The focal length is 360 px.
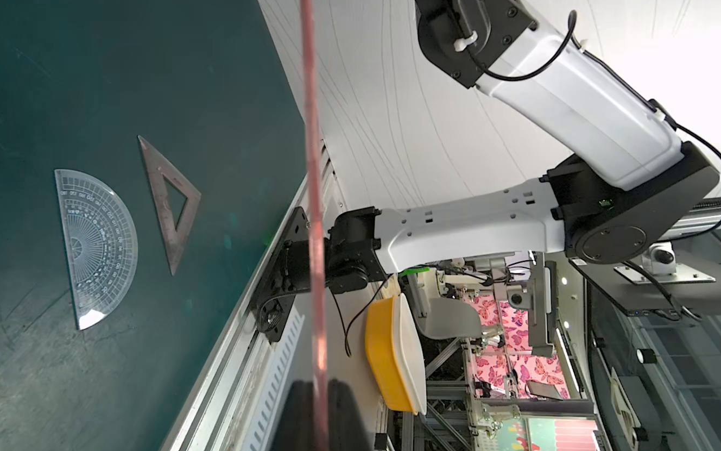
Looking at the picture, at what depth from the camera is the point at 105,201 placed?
26.2cm

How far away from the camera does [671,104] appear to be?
0.636 m

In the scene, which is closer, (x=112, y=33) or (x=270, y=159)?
(x=112, y=33)

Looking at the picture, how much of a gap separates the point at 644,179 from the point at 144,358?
0.468m

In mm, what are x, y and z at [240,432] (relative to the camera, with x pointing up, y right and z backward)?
(-199, -126, -380)

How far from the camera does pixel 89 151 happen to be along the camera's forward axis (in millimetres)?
253

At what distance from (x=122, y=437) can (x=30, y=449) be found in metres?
0.064

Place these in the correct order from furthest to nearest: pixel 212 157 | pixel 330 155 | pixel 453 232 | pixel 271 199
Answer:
1. pixel 330 155
2. pixel 271 199
3. pixel 453 232
4. pixel 212 157

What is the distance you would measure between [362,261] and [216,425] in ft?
0.757

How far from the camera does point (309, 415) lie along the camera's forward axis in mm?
82

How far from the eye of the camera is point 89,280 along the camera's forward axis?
0.801 ft

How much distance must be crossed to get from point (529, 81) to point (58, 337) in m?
0.375

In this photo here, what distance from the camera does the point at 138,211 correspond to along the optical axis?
0.952 feet

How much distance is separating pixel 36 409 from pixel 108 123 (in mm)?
191

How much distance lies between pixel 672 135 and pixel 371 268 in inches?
12.38

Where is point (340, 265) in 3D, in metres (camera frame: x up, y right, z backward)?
(-0.048, -0.029, -0.488)

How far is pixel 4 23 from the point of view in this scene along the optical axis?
0.205 metres

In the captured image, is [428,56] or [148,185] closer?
[428,56]

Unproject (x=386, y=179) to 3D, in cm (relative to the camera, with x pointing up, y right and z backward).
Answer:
(9.5, 5.2, -79.1)

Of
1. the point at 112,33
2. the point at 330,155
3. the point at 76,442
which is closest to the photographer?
the point at 76,442

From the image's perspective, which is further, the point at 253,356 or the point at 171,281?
the point at 253,356

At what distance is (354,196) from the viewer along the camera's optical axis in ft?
2.717

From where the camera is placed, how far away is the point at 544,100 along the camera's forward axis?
0.304 m
